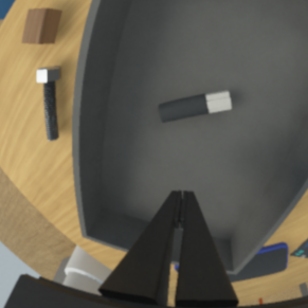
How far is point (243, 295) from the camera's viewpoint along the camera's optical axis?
0.841ft

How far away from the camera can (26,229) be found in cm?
214.5

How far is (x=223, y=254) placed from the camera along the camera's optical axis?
0.547ft

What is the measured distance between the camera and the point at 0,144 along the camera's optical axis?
0.20 meters

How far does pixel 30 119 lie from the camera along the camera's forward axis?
172 mm

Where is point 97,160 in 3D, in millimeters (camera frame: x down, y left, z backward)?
(5, 46, -157)

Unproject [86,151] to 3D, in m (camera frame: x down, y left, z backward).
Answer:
(-0.002, 0.047, -0.131)

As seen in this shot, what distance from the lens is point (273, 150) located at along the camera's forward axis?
0.13 meters

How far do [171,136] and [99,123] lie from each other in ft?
0.18

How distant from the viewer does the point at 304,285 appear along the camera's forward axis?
0.95m

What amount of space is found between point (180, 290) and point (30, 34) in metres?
0.18

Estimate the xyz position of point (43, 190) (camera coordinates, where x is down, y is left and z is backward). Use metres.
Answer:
(0.042, 0.139, -0.216)

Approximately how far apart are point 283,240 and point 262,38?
21.1 cm

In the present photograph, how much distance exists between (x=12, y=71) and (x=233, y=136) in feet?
0.71

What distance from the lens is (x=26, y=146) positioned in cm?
18.9

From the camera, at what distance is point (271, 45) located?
97mm
